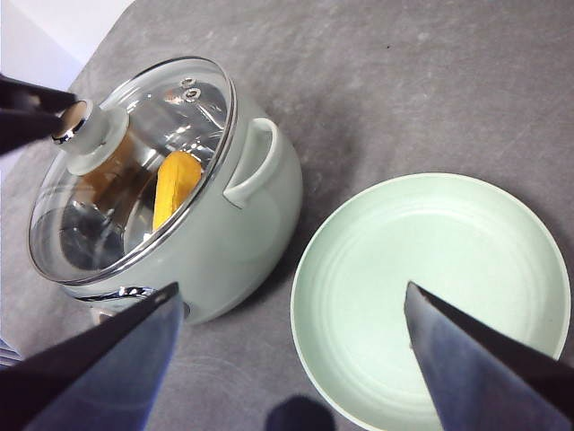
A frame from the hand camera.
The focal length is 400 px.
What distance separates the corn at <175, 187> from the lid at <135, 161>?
about 0.08 metres
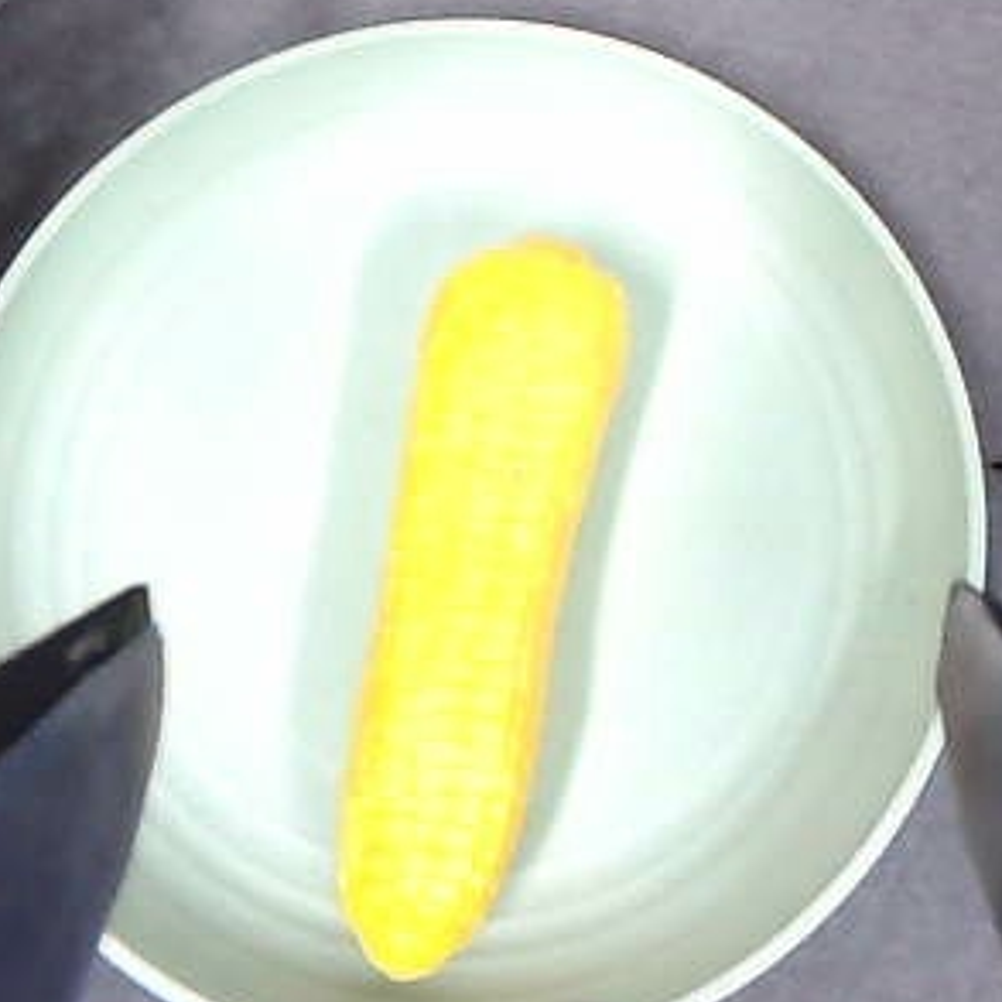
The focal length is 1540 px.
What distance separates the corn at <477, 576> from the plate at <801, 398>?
about 0.08 metres
